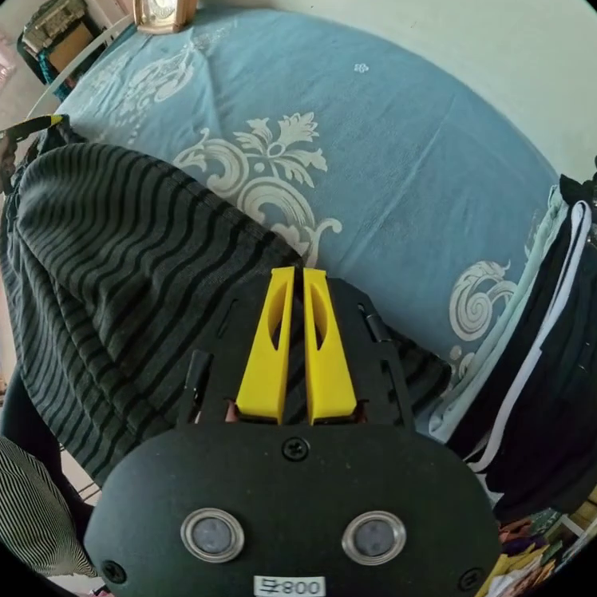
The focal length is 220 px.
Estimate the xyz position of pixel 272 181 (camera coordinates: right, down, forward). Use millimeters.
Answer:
(-26, -117, 205)

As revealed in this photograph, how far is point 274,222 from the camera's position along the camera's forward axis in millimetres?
205

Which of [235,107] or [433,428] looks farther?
[235,107]

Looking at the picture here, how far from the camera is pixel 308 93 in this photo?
0.201 meters

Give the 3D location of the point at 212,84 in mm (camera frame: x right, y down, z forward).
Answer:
(-125, -304, 214)

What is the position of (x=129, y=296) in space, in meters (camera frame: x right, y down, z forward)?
(-0.179, 0.002, 0.198)

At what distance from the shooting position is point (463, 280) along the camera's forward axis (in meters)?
0.187

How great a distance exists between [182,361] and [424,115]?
38.5 cm

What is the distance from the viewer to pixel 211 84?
0.215 m

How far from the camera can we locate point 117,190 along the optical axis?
0.203m

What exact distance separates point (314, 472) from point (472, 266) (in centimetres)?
23.4

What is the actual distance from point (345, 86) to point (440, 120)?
0.126 m

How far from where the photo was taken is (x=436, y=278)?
0.190 metres

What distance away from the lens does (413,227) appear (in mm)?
192

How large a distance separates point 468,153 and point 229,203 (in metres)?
0.283

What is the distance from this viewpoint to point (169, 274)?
0.645 ft

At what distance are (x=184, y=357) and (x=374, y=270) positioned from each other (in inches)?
7.77

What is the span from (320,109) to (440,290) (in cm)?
23.7

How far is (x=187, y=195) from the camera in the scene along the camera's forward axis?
194mm
